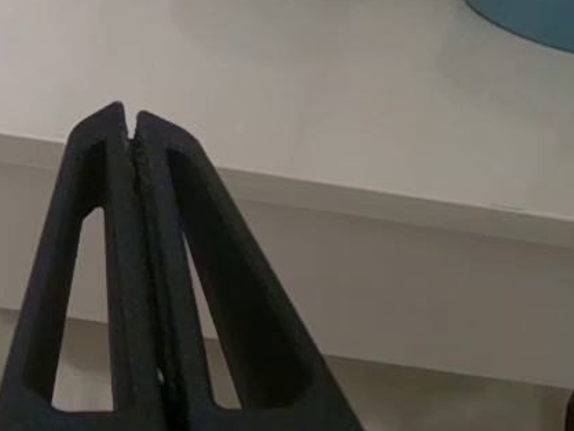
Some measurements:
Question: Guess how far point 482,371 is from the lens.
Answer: 48.8 centimeters

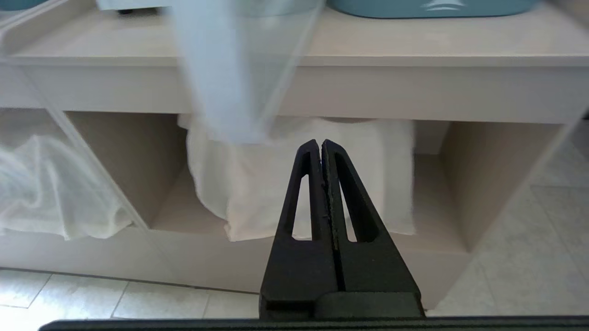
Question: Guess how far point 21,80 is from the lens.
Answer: 47.7 centimeters

